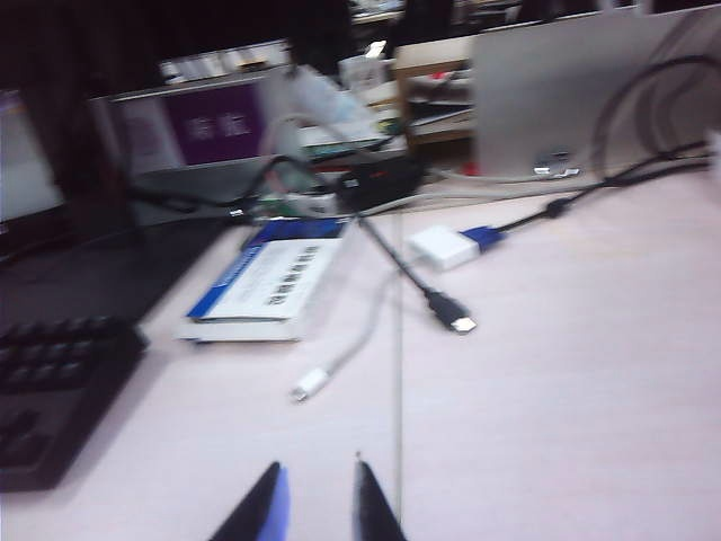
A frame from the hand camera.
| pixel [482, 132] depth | 0.577 m |
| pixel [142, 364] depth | 0.403 m |
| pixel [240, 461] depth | 0.302 m |
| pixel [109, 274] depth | 0.536 m |
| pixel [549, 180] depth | 0.578 m |
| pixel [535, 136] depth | 0.570 m |
